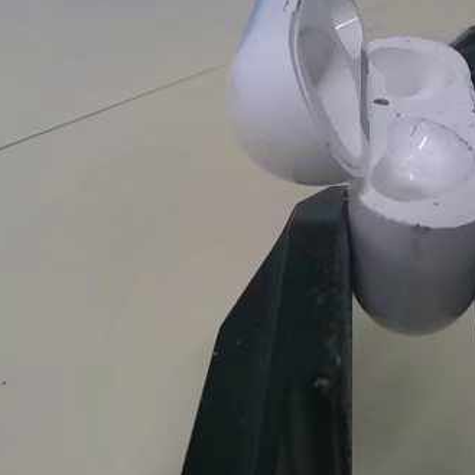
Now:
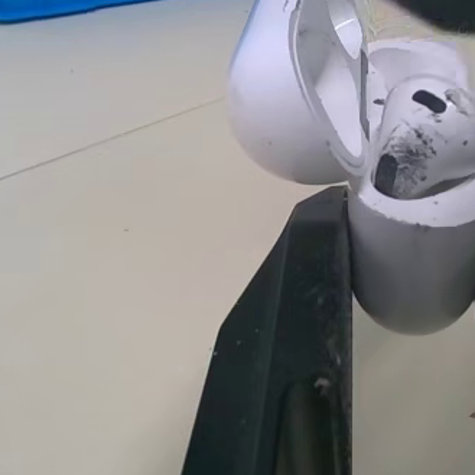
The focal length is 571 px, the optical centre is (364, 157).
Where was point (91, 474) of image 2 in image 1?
hidden
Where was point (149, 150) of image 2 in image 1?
hidden
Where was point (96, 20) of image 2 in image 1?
out of view
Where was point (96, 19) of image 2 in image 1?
out of view
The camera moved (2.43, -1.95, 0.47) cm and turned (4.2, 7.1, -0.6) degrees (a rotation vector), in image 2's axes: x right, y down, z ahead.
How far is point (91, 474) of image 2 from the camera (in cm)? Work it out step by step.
Same point in image 1: hidden, so can't triangulate
Estimated depth ≈ 14.0 cm
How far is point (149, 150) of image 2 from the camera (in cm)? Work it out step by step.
Same point in image 1: hidden, so can't triangulate
Estimated depth ≈ 27.9 cm
